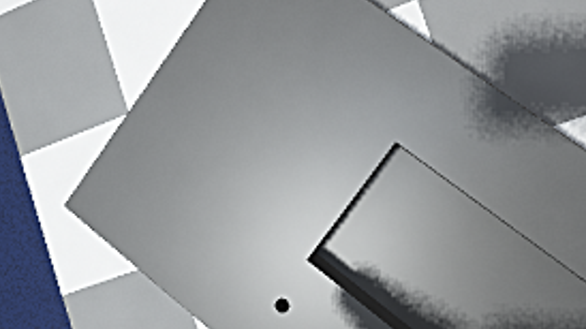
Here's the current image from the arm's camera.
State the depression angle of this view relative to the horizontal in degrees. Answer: 77°
